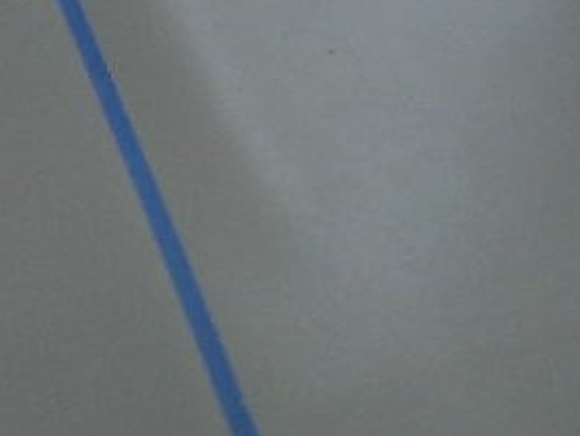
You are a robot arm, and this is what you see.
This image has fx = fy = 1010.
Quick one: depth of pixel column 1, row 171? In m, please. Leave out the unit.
0.482
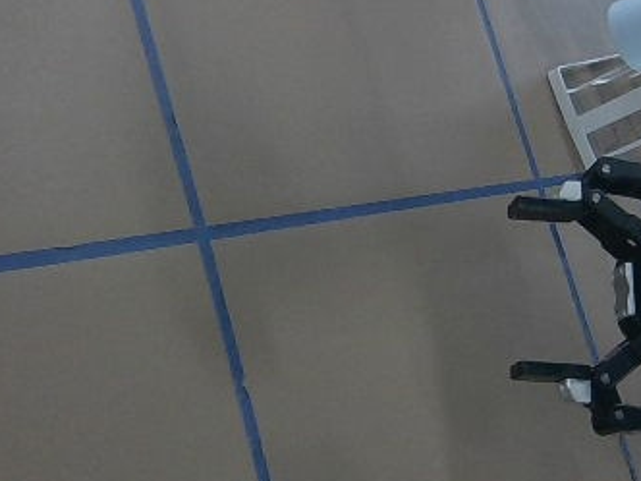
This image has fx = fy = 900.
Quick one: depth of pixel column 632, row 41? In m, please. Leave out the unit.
0.863
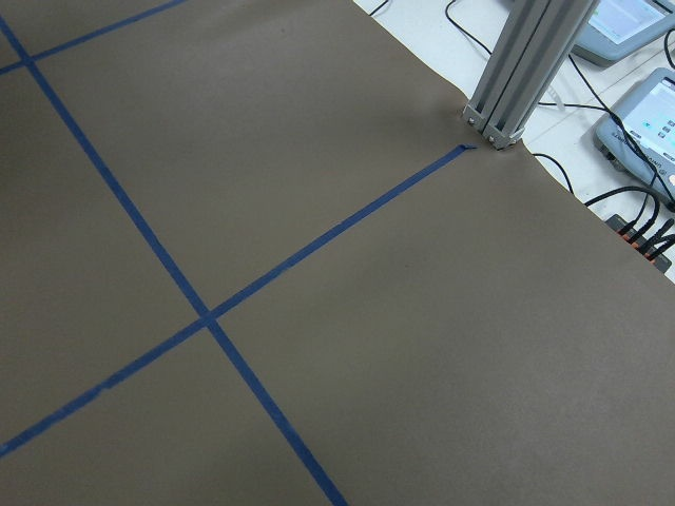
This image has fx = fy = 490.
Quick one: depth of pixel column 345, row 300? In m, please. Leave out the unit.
0.469
